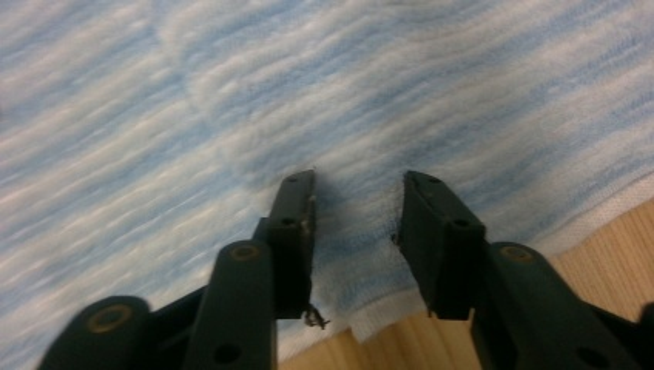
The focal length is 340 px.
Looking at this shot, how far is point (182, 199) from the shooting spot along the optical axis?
0.407ft

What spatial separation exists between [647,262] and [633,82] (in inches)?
2.50

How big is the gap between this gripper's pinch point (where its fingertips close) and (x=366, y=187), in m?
0.01

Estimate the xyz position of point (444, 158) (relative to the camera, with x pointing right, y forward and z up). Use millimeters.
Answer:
(43, 121, 10)

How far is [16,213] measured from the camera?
12.5 centimetres

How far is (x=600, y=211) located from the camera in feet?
0.38

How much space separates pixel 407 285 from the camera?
0.391ft

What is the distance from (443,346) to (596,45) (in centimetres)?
12.0

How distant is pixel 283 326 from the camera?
0.12 metres

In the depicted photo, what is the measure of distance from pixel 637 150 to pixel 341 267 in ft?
0.36

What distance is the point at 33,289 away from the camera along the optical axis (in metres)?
0.13

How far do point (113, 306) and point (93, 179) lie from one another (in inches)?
3.40

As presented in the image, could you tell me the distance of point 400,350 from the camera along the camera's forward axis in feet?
0.40

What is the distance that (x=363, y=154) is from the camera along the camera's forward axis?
112mm

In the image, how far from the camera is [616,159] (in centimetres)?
11.7

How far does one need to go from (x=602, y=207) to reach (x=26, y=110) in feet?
0.69

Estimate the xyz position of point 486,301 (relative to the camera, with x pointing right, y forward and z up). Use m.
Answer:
(0.033, 0.068, -0.024)

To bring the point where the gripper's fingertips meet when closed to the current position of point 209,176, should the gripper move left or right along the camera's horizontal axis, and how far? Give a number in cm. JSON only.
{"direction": "left", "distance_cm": 5.2}

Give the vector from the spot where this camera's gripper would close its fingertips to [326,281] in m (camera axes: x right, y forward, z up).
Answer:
(-0.009, 0.009, -0.028)

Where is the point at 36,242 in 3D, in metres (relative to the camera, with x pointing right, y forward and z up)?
(-0.109, 0.125, -0.022)

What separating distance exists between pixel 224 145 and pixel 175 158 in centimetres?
1.9

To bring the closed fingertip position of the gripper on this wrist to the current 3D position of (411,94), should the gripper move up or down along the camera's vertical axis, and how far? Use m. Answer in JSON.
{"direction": "up", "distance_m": 0.039}
